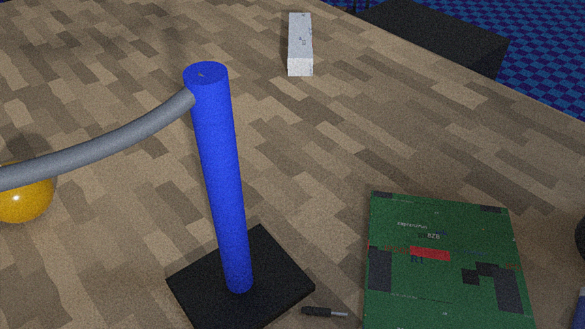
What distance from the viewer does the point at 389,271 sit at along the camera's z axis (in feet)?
1.50

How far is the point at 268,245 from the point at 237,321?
0.10 m

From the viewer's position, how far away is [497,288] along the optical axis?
0.44 meters

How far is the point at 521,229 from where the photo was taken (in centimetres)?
51.7

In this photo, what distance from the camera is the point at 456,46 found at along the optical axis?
169.5 centimetres

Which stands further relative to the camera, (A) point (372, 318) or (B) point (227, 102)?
(A) point (372, 318)

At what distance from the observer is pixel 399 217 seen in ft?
1.68

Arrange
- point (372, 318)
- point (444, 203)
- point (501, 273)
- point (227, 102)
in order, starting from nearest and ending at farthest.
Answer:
point (227, 102)
point (372, 318)
point (501, 273)
point (444, 203)

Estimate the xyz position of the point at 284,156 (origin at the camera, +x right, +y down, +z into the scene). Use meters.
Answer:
(-0.012, -0.012, 0.610)

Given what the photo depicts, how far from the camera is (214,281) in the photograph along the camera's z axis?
17.64 inches

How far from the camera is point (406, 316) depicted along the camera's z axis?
421mm

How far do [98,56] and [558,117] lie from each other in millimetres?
829

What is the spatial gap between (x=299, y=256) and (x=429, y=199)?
184 mm

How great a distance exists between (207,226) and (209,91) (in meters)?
0.29

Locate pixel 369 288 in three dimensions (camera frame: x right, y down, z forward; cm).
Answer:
(8.2, 13.2, 44.3)

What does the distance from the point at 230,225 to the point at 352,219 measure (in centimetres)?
21.4

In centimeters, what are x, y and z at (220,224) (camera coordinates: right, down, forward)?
(-6.2, 5.1, 35.8)

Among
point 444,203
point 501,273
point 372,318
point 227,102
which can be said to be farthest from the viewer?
point 444,203

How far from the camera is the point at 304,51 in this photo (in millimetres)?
756

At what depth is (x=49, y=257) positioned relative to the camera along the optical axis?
48.7cm

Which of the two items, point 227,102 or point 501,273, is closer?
point 227,102

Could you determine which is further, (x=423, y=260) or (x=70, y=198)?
(x=70, y=198)

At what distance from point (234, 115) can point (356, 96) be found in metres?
0.21
